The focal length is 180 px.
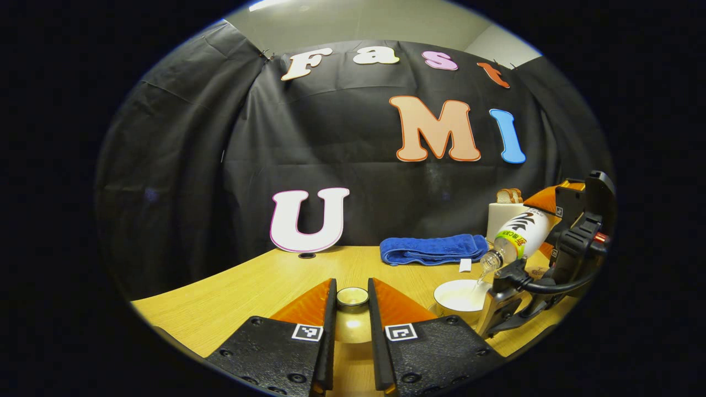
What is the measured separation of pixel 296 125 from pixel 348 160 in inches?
11.64

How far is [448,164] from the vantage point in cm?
56.6

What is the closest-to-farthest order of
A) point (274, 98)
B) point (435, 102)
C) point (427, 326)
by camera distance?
point (427, 326)
point (435, 102)
point (274, 98)

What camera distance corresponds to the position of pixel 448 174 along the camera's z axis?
1.865 ft

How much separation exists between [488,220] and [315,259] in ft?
1.968

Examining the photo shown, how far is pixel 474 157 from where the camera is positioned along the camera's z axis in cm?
53.7

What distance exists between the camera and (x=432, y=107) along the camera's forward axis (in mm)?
563

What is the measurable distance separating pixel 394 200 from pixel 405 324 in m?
0.565

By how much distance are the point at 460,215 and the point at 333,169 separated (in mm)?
520

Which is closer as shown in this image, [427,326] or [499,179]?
[427,326]

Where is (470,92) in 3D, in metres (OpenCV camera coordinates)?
(0.526, -0.546, 0.514)

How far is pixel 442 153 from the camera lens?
56.4 centimetres

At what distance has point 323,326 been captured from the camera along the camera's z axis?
2.78 inches

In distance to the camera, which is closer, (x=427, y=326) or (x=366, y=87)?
(x=427, y=326)

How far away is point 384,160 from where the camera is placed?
0.612m

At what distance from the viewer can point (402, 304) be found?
3.77 inches

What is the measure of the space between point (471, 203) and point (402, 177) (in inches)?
11.47

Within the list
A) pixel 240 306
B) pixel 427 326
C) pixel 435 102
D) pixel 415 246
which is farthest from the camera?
pixel 435 102

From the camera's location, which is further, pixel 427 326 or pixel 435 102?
pixel 435 102

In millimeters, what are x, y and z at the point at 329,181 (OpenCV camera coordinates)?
(-90, -83, 663)

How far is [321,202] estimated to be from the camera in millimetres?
662

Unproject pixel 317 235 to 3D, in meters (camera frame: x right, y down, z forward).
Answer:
(-0.117, 0.134, 0.569)

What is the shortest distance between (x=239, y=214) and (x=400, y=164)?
0.630 m
